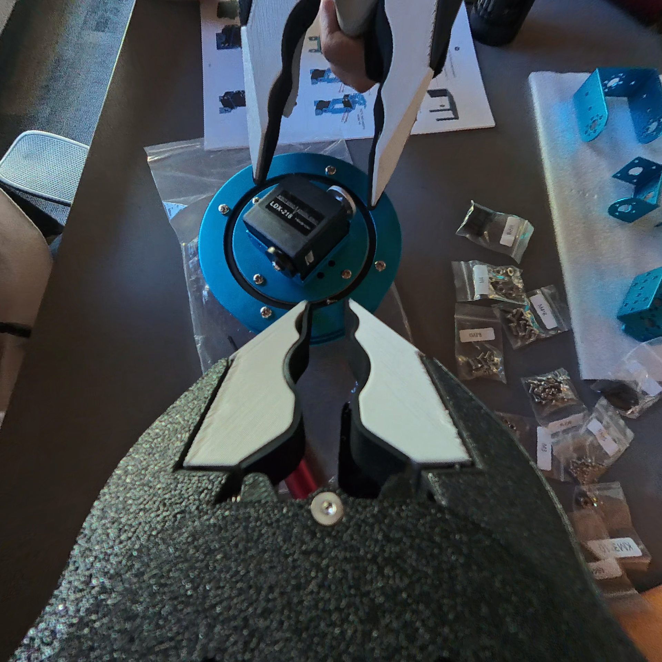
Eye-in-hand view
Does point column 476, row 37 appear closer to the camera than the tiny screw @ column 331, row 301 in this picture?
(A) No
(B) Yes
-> A
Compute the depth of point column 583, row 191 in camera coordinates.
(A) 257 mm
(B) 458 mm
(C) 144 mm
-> A
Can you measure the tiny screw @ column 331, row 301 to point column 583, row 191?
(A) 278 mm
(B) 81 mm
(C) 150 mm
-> A
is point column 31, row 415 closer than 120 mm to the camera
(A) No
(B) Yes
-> A
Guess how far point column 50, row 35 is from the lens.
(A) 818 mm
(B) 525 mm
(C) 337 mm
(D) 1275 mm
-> D
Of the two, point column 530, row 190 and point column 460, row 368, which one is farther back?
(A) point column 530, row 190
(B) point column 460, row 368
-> A
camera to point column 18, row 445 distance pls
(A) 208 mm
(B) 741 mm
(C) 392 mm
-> A
